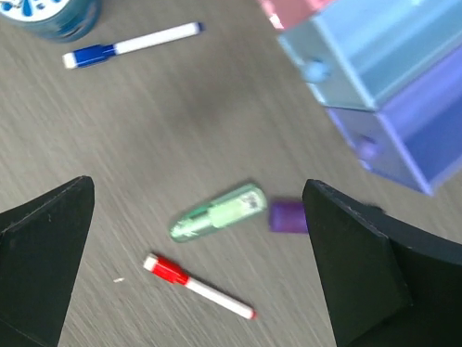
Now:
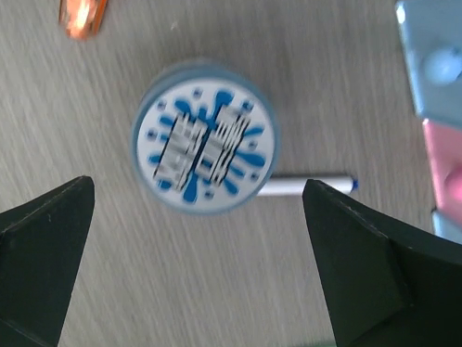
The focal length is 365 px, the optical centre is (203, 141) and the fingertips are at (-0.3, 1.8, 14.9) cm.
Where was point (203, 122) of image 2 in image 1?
out of view
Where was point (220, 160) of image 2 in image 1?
out of view
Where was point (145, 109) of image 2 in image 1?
out of view
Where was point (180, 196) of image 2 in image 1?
[20, 12]
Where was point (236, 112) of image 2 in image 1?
out of view
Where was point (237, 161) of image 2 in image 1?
out of view
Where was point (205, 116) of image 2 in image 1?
out of view
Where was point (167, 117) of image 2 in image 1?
out of view
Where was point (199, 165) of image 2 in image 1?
out of view
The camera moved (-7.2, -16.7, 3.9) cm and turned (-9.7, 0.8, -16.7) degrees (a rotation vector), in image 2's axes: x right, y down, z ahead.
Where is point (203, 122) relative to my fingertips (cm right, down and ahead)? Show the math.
In image 1: out of view, so can't triangulate
Estimated depth ~ 15.1 cm
Right of the camera = (x - centre x) * depth / focal length = (203 - 203) * 15.1 / 365 = 0.0 cm
Down from the camera = (y - centre y) * depth / focal length = (122 - 141) * 15.1 / 365 = -0.8 cm
Offset = (right, down, depth) - fingertips = (0.0, -0.8, 15.1) - (-0.3, 1.8, 14.9) = (0.3, -2.6, 0.2) cm
Between the fingers? no
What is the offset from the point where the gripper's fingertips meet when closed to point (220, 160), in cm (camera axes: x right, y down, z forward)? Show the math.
In image 1: out of view, so can't triangulate
Estimated depth ~ 15.7 cm
Right of the camera = (x - centre x) * depth / focal length = (220 - 203) * 15.7 / 365 = 0.7 cm
Down from the camera = (y - centre y) * depth / focal length = (160 - 141) * 15.7 / 365 = 0.8 cm
Offset = (right, down, depth) - fingertips = (0.7, 0.8, 15.7) - (-0.3, 1.8, 14.9) = (1.0, -1.0, 0.8) cm
Between the fingers? maybe
